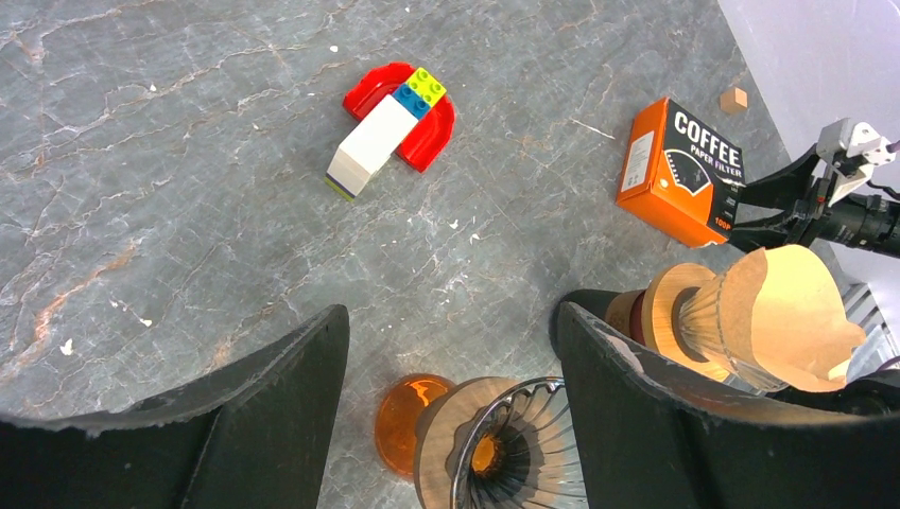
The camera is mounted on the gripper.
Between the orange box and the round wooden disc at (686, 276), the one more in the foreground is the round wooden disc.
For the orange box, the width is 14.9cm.
